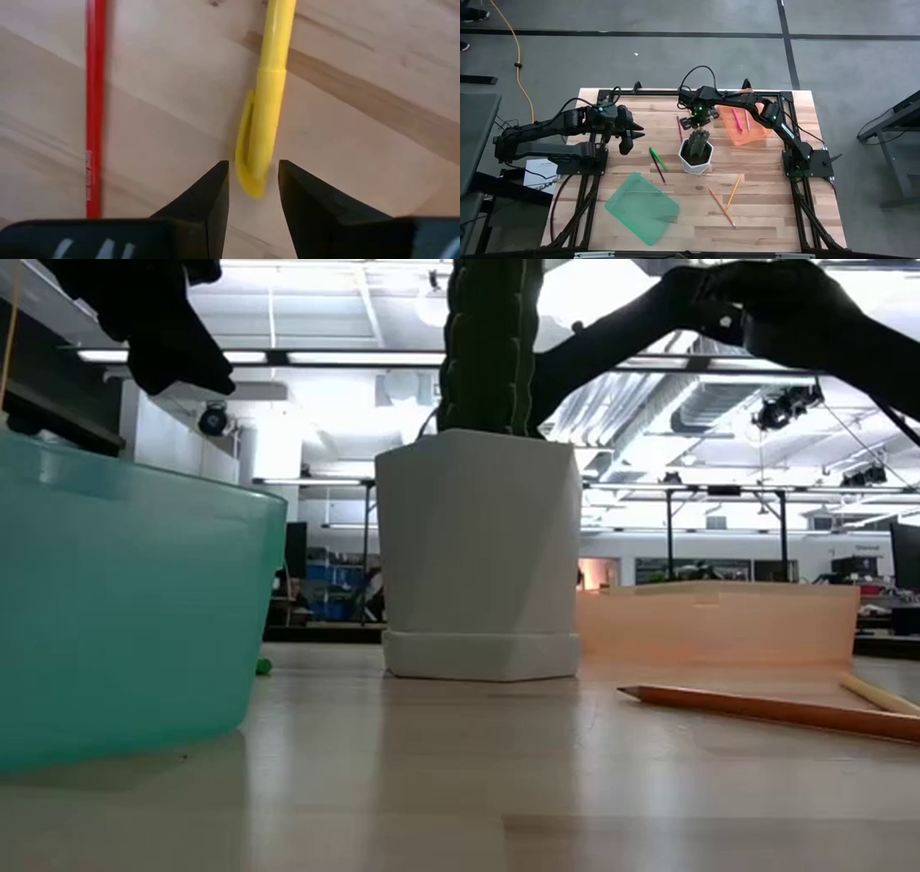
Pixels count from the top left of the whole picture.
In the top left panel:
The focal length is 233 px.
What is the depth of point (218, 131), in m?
0.113
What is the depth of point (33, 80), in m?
0.117
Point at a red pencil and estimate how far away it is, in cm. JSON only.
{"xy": [94, 108], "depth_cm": 11.5}
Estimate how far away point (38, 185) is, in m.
0.145
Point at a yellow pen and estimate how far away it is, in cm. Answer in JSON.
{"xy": [265, 100], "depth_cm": 9.6}
